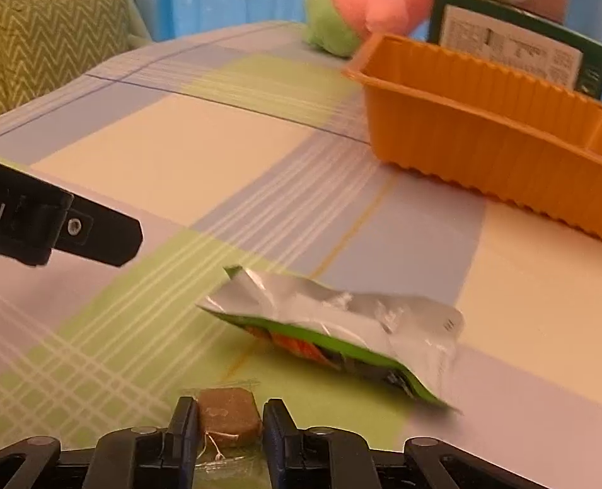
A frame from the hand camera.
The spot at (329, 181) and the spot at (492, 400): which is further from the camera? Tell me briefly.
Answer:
The spot at (329, 181) is more distant.
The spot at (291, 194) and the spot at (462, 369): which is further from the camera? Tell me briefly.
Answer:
The spot at (291, 194) is more distant.
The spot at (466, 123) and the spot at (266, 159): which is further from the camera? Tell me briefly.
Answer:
The spot at (266, 159) is more distant.
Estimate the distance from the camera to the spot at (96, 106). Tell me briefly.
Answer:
Around 395 mm.
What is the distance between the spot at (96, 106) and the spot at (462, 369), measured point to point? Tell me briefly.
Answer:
Close to 372 mm.
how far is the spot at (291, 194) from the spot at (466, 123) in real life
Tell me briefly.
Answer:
Roughly 125 mm in a straight line.
